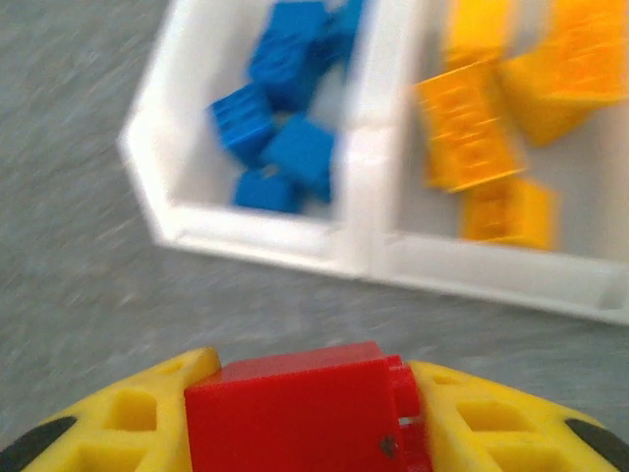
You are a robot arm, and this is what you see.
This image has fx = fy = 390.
Of the spot at (x=325, y=277) and the spot at (x=350, y=358), the one with the larger depth is the spot at (x=325, y=277).
The range from the camera to the spot at (x=462, y=247) is 16.5 cm.
The red lego @ (x=295, y=413) and the spot at (x=578, y=368) sit about 17.7 cm from each other.
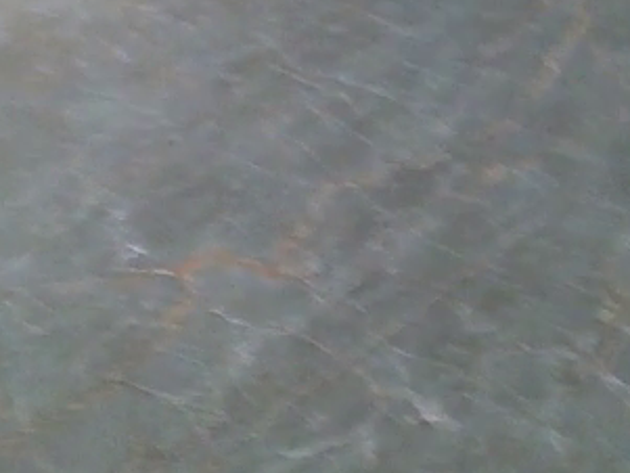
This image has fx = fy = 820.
Of the spot at (x=181, y=342) and the spot at (x=434, y=101), the one with the larger depth is the spot at (x=434, y=101).
The range from the camera to the spot at (x=11, y=243) is 26.0 cm.
The spot at (x=518, y=197) and the spot at (x=181, y=342) sit about 10.9 cm from each other.
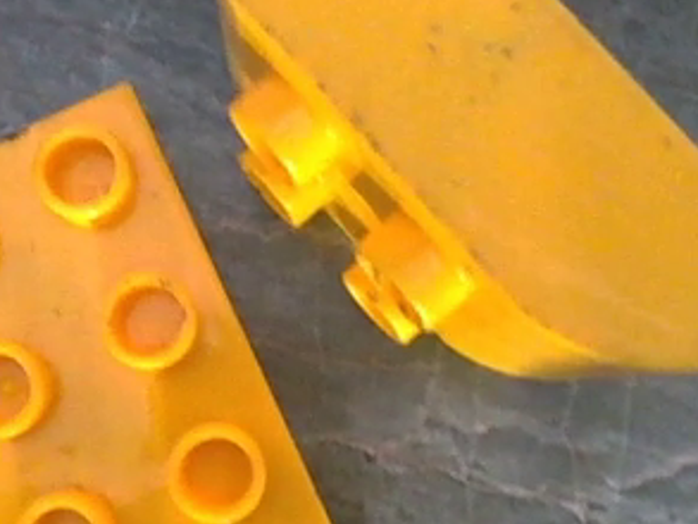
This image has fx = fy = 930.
The range from the camera to the spot at (x=670, y=186) is 7.3 cm.
The yellow eight-stud lego @ (x=122, y=429) and the spot at (x=670, y=186) sit about 5.4 cm from each other.
